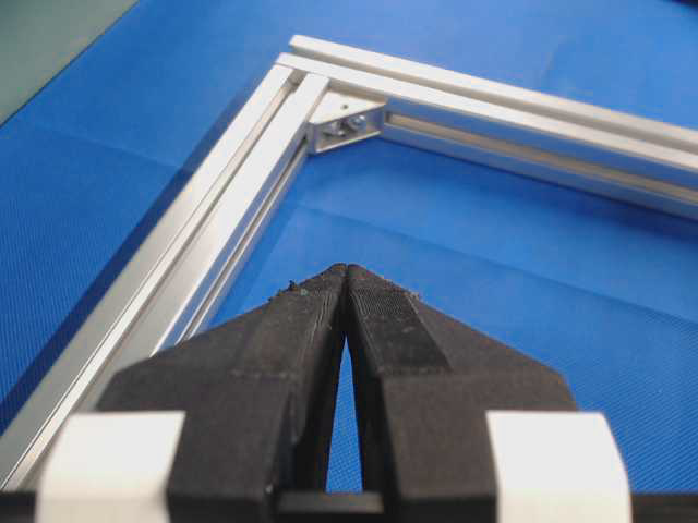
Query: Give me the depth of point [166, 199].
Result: 32.2 cm
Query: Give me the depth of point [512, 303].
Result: 29.0 cm
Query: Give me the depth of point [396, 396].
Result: 7.1 cm
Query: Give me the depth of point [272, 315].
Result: 10.3 cm
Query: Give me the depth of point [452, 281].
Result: 29.6 cm
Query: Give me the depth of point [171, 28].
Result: 41.6 cm
